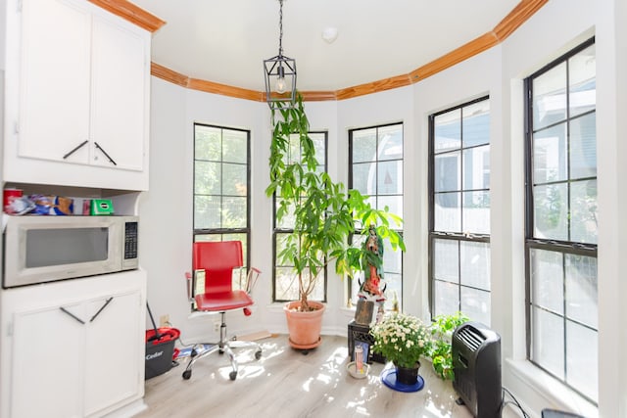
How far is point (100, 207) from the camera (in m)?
2.000
